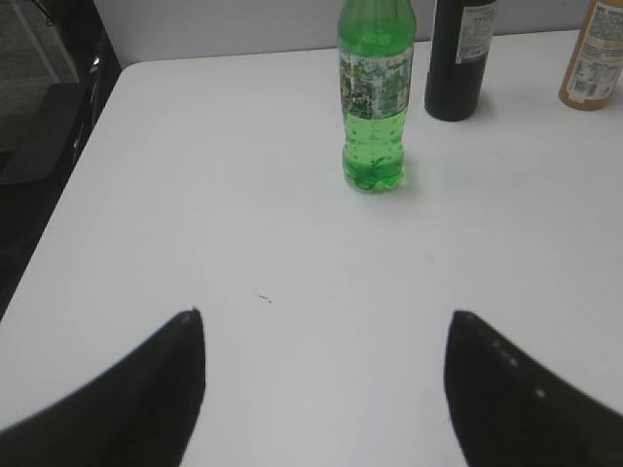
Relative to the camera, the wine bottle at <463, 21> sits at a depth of 45.7 cm.
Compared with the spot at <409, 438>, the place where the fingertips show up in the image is higher.
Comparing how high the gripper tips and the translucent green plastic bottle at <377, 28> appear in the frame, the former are lower.
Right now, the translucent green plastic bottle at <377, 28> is 29.5 cm from the gripper tips.
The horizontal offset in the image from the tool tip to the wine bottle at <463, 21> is 13.7 cm to the right.
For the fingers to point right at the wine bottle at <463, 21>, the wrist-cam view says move up.
